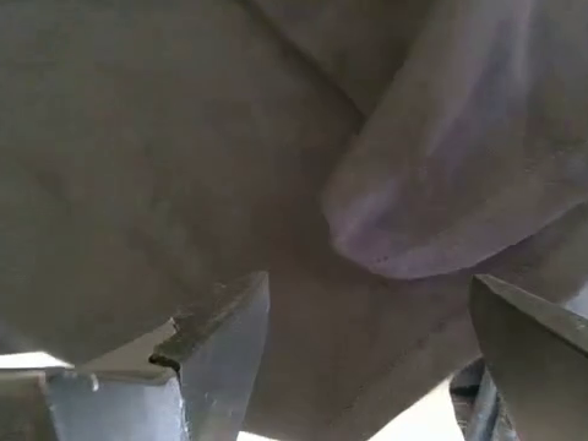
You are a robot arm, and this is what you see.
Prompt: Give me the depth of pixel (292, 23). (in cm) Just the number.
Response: 13.0

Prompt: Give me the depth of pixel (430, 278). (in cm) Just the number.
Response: 13.4

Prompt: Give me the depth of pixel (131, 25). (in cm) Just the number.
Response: 13.4

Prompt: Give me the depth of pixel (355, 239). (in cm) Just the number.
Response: 12.6

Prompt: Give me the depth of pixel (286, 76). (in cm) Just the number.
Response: 13.8

